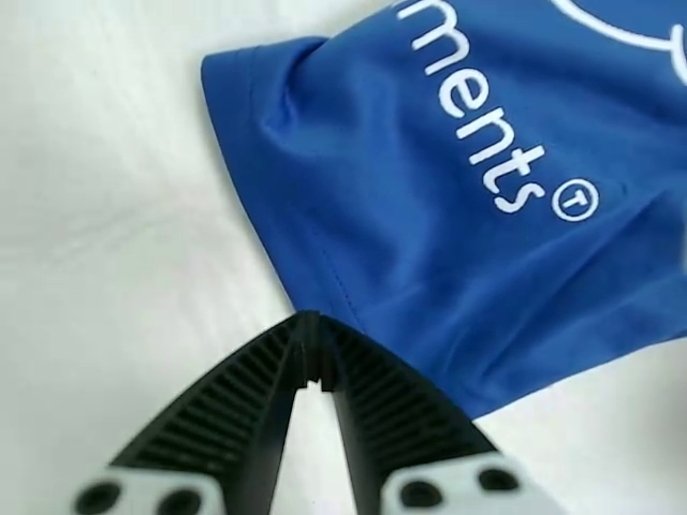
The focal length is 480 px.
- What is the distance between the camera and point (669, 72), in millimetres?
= 139
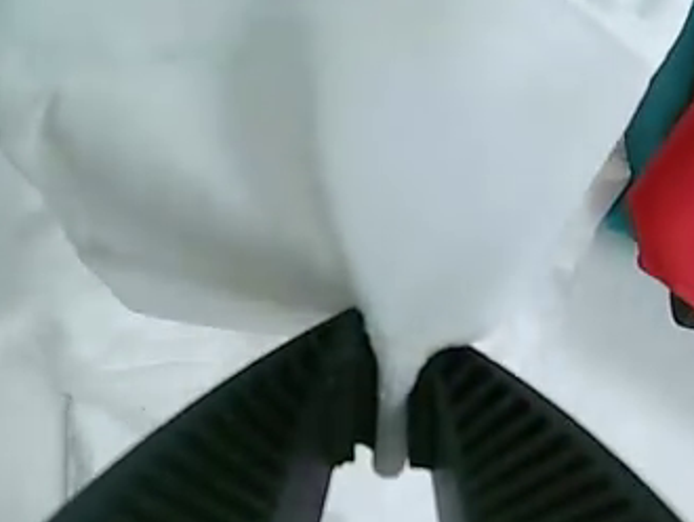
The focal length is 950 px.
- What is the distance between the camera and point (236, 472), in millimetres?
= 104
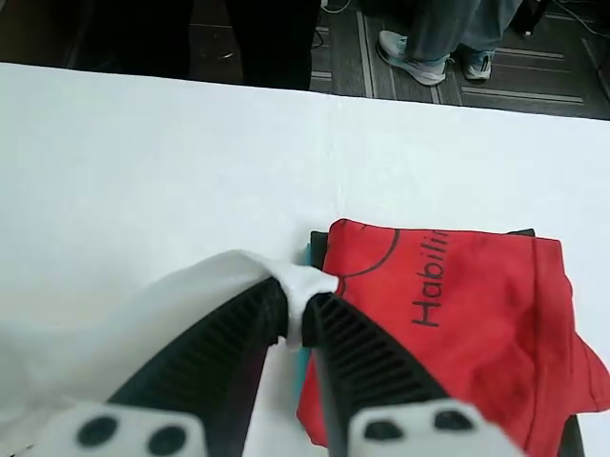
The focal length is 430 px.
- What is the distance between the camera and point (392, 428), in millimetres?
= 75
